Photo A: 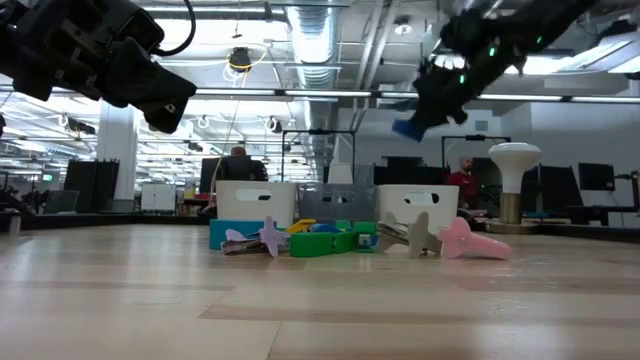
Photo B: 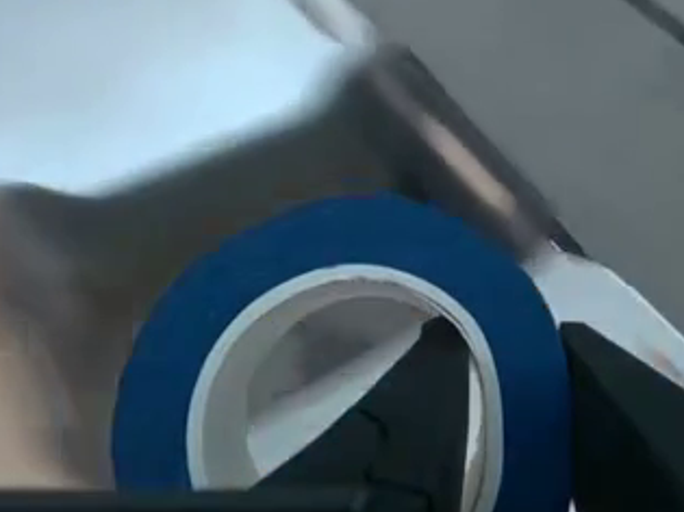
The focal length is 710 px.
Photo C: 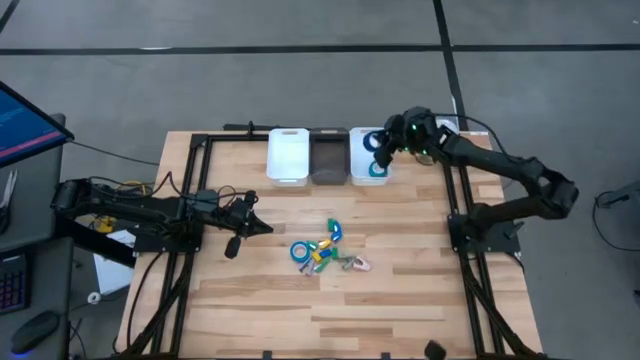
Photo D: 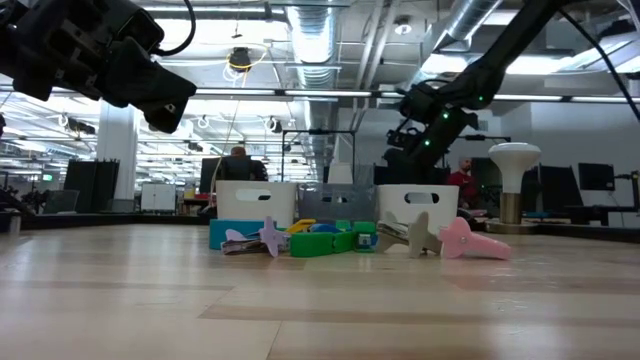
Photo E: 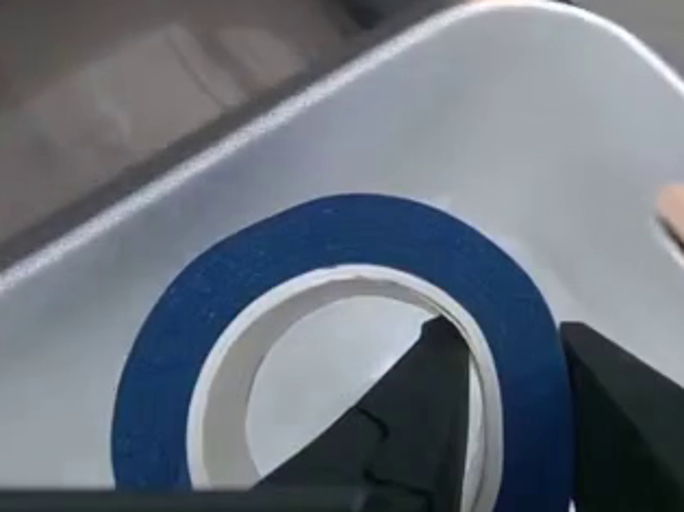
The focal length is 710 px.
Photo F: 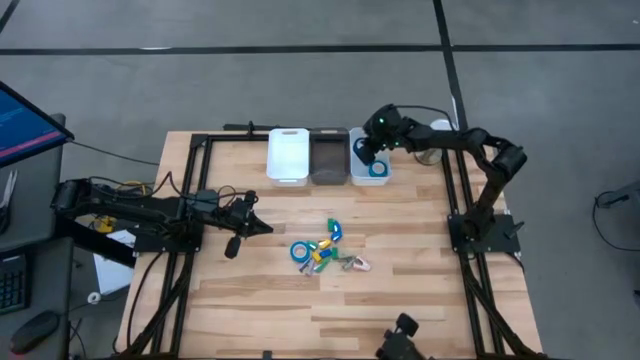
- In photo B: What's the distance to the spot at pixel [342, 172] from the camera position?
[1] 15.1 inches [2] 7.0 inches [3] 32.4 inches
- 1
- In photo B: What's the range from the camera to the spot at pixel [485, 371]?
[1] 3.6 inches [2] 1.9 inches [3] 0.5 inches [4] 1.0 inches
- 1
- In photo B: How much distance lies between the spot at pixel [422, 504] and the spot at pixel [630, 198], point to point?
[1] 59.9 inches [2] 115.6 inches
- 1
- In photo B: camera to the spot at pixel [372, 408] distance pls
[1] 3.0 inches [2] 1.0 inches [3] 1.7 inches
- 1
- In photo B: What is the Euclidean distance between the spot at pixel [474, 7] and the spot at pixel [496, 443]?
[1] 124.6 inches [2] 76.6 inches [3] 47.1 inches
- 2
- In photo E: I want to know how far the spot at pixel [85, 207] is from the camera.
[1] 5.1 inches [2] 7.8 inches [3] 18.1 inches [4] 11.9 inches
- 2
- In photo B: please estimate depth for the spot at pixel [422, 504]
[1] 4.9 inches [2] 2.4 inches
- 2
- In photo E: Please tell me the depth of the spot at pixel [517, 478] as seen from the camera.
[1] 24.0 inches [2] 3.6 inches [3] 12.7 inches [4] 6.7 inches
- 2
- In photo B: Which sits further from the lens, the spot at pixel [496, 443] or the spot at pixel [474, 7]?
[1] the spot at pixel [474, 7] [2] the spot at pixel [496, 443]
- 1
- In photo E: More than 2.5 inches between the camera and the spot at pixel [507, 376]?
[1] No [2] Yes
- 2
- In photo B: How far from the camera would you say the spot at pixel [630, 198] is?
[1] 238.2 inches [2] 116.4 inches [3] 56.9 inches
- 3
